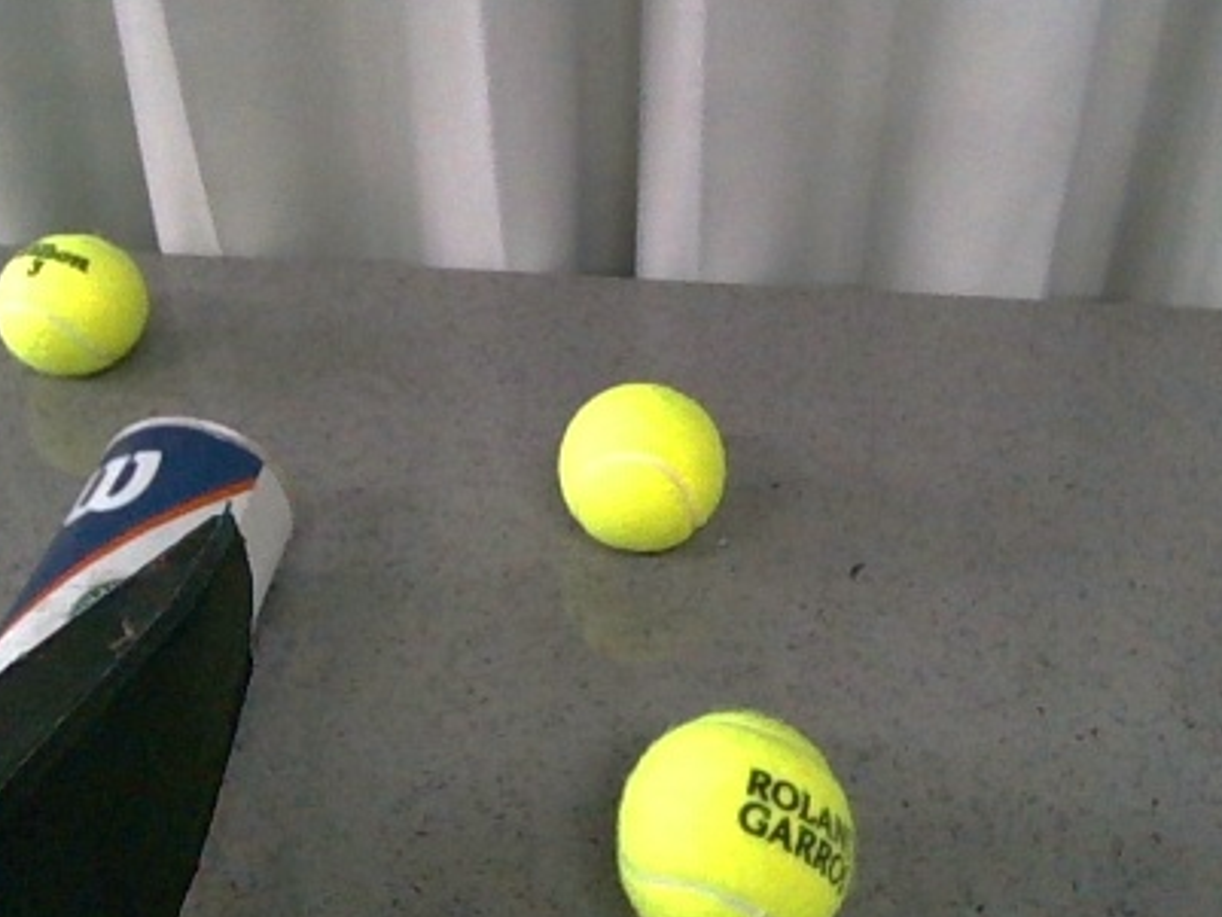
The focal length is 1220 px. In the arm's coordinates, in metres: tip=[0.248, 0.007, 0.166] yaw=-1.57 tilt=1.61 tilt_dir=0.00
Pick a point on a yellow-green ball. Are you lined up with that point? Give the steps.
Yellow-green ball: at (735, 821)
Going straight down, the gripper lands: below the picture
Error right in the picture ≈ 0.014 m
Error up in the picture ≈ 0.143 m
Picture right, in the arm's axes = (cos(yaw), sin(yaw)) = (cos(-1.57), sin(-1.57)) = (0.001, -1.000)
Picture up, in the arm's axes = (-sin(yaw), cos(yaw)) = (1.000, 0.001)
Move = error right × picture right + error up × picture up = 0.014 × (0.001, -1.000) + 0.143 × (1.000, 0.001) = (0.143, -0.014) m
Goal = tip + move = (0.248, 0.007) + (0.143, -0.014) = (0.391, -0.007) m
Length of the move = √(0.143² + (-0.014)²) = 0.144 m
Lined up (within 0.02 m)? 0.144 ≥ 0.02, so no
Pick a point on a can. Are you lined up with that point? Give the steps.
Can: at (166, 476)
Going straight down, the gripper lands: below the picture
Error right in the picture ≈ -0.176 m
Error up in the picture ≈ 0.263 m
Picture right, in the arm's axes = (cos(yaw), sin(yaw)) = (cos(-1.57), sin(-1.57)) = (0.001, -1.000)
Picture up, in the arm's axes = (-sin(yaw), cos(yaw)) = (1.000, 0.001)
Move = error right × picture right + error up × picture up = -0.176 × (0.001, -1.000) + 0.263 × (1.000, 0.001) = (0.263, 0.176) m
Goal = tip + move = (0.248, 0.007) + (0.263, 0.176) = (0.511, 0.183) m
Length of the move = √(0.263² + 0.176²) = 0.316 m
Lined up (within 0.02 m)? 0.316 ≥ 0.02, so no
